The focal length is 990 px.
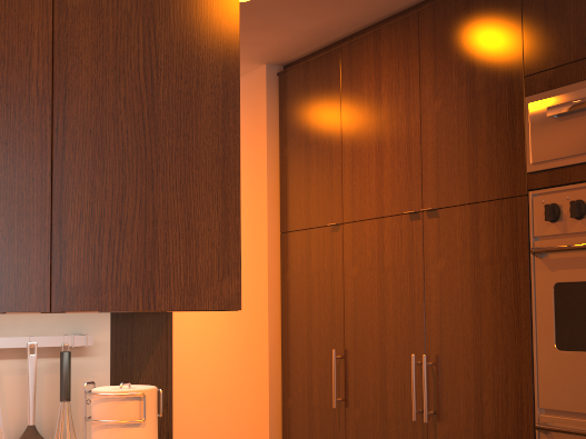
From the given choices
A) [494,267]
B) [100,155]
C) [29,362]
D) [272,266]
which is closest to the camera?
[100,155]

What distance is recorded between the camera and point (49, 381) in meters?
2.36

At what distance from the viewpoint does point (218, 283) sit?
226cm

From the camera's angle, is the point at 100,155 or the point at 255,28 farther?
the point at 255,28

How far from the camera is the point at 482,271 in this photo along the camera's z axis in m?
3.49

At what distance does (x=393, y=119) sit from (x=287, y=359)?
1.38m

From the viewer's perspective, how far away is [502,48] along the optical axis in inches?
135

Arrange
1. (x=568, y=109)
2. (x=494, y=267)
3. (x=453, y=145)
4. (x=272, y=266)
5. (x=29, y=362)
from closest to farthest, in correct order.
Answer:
(x=29, y=362) → (x=568, y=109) → (x=494, y=267) → (x=453, y=145) → (x=272, y=266)

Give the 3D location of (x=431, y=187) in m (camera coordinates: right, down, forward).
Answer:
(0.53, -0.12, 3.77)

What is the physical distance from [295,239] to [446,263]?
1189 mm

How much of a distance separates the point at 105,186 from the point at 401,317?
2.01m

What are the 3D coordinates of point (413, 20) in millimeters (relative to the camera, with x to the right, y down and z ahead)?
(477, -790, 3920)

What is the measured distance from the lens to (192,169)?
226cm

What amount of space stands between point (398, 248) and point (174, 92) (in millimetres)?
1884

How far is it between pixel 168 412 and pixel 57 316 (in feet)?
1.46

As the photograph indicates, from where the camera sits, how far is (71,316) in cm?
240

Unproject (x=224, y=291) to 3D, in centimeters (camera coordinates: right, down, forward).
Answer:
(-16, 17, 227)

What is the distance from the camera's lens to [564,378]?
122 inches

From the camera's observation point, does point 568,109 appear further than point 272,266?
No

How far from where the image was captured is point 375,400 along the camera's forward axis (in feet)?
13.3

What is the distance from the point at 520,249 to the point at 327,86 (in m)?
1.51

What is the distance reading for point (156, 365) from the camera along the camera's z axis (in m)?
2.63

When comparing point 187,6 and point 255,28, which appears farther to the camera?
point 255,28
